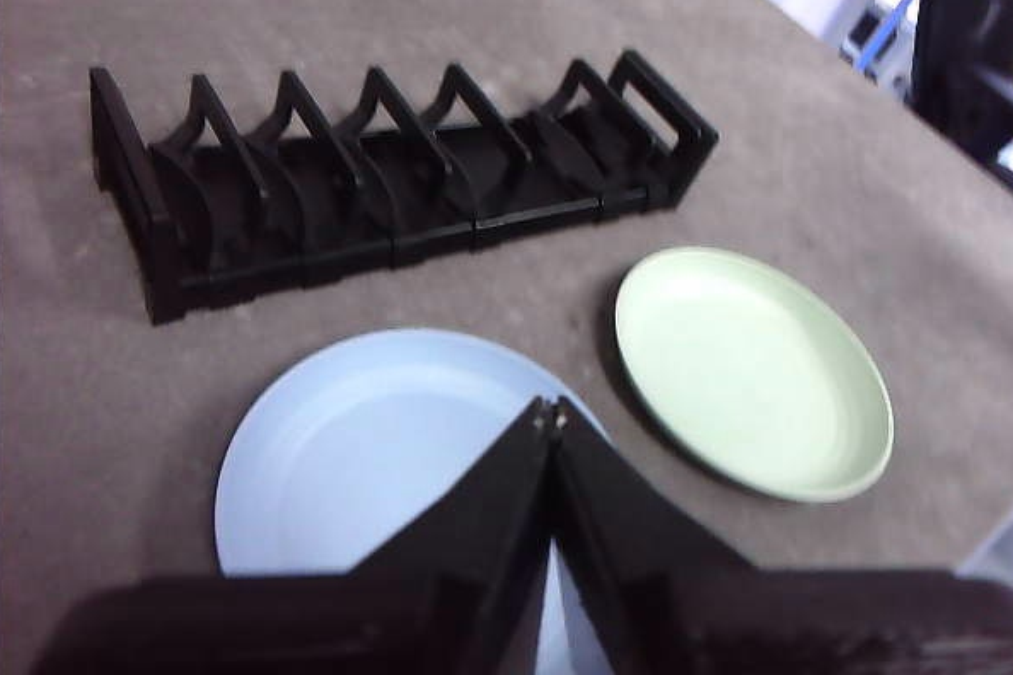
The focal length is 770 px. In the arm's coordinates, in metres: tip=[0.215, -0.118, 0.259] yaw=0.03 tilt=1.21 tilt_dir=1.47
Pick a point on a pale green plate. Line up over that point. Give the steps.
Pale green plate: at (751, 372)
Going straight down, the gripper lands: below the picture
Gap right in the picture ≈ 0.226 m
Gap up in the picture ≈ 0.264 m
Picture right, in the arm's axes = (cos(yaw), sin(yaw)) = (cos(0.03), sin(0.03)) = (1.000, 0.030)
Picture up, in the arm's axes = (-sin(yaw), cos(yaw)) = (-0.030, 1.000)
Move = gap right * picture right + gap up * picture up = 0.226 * (1.000, 0.030) + 0.264 * (-0.030, 1.000) = (0.218, 0.271) m
New position = tip + move = (0.215, -0.118) + (0.218, 0.271) = (0.433, 0.153) m
Distance to move = sqrt(0.218^2 + 0.271^2) = 0.348 m
Lined up to begin with (within 0.02 m)? 0.348 >= 0.02, so no
